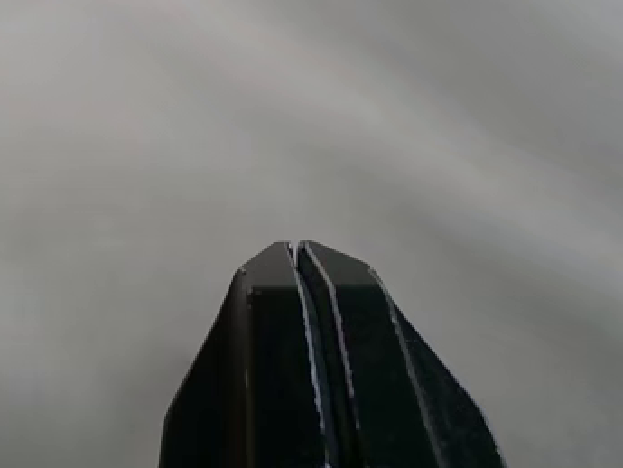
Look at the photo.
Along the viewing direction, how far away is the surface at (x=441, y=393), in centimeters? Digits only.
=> 6.9
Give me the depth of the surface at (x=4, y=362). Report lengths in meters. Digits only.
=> 0.141
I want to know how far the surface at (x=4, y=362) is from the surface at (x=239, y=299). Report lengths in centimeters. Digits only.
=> 8.7
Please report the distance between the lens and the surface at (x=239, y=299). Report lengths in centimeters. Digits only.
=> 7.6
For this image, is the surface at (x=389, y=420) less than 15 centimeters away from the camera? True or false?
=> True.
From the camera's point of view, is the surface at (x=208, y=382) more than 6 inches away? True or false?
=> False.
